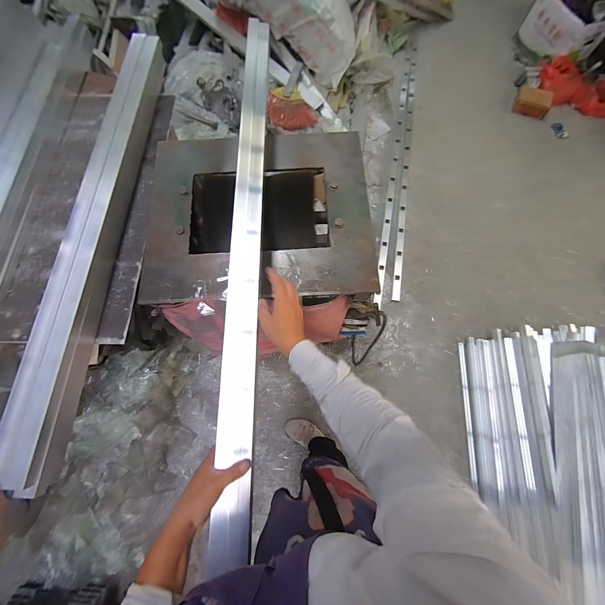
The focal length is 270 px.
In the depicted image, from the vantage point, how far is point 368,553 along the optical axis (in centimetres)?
21.9

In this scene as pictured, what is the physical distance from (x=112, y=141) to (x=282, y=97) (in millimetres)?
852

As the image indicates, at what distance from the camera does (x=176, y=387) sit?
1.255 metres

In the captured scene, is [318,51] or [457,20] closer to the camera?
[318,51]

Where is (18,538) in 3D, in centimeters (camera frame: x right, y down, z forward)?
(-117.8, 97.6, 112.1)

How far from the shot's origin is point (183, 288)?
0.665m

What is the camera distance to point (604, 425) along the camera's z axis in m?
0.938

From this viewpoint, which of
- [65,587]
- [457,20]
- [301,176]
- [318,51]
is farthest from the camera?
[457,20]

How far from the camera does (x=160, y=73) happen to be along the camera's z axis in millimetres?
1005

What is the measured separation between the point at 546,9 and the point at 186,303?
251.8cm

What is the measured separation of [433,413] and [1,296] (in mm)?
1614

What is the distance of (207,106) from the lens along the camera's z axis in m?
1.301

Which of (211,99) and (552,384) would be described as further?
(211,99)

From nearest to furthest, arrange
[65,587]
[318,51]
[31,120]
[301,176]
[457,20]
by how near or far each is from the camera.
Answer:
[301,176], [31,120], [65,587], [318,51], [457,20]

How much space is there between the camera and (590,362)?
1.017 metres

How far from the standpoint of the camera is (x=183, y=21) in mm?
1497

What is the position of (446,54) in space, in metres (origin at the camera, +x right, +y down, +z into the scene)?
(0.977, -1.687, 1.842)

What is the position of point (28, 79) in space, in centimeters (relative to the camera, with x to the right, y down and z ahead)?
(-89.5, -72.9, 88.3)

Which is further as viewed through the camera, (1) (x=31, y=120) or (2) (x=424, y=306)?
(2) (x=424, y=306)

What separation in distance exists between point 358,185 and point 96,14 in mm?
1725

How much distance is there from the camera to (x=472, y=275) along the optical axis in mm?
1378

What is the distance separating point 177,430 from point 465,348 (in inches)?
53.39

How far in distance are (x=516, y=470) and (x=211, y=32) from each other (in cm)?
254.6
